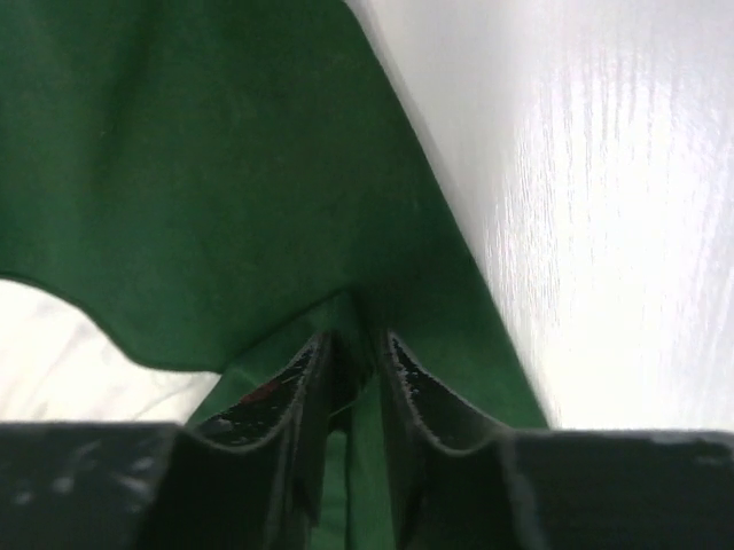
- the point at 221,52 depth: 5.0 inches
- distance from the point at 704,379 to the point at 275,277: 5.5 inches
- larger camera distance the point at 461,419 or the point at 72,87: The point at 72,87
